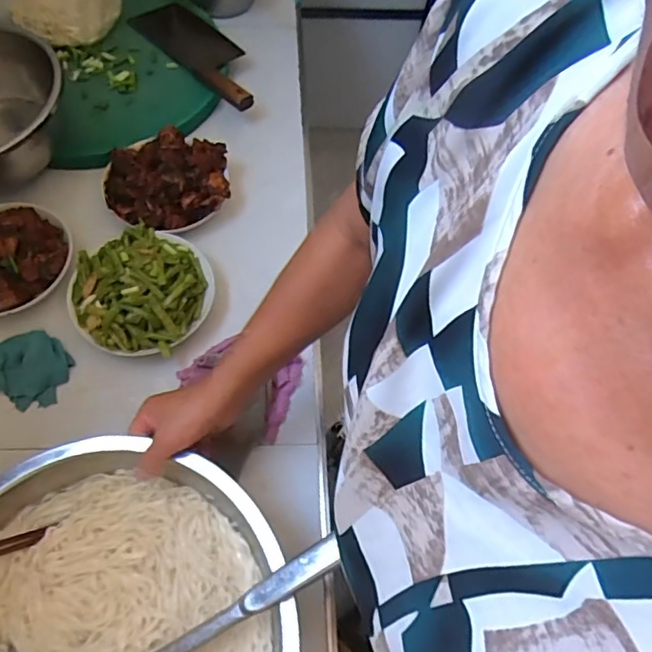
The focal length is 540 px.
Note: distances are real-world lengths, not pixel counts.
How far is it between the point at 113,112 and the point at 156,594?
692 mm

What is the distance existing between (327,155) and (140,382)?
1.438 metres

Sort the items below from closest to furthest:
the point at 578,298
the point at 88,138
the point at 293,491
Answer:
the point at 578,298 → the point at 293,491 → the point at 88,138

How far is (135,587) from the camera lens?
493 millimetres

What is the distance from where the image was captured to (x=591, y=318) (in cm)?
18.5

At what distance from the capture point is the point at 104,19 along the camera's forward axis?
88.3 centimetres

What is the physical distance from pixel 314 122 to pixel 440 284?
1.628 m

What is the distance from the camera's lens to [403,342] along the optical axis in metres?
0.264

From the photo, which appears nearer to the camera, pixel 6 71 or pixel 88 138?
pixel 6 71

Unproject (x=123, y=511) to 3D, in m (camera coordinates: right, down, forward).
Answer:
(-0.199, 0.181, 0.526)

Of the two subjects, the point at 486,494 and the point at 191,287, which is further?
the point at 191,287

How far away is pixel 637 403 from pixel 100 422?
58.6 centimetres

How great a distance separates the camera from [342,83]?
1.634 metres

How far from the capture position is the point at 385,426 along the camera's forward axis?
0.943 ft

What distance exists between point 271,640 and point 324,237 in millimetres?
358

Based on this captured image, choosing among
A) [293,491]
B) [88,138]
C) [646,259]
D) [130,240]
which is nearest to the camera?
[646,259]

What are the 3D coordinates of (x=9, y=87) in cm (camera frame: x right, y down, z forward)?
(-45.7, -34.4, 74.3)

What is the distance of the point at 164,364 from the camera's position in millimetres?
640

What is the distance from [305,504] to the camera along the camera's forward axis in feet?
2.067

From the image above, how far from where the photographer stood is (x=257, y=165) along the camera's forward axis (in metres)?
0.818

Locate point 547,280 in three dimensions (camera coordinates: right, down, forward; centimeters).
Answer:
(7.9, -1.7, 19.8)

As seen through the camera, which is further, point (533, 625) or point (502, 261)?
point (533, 625)

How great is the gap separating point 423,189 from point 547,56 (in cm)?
7.4
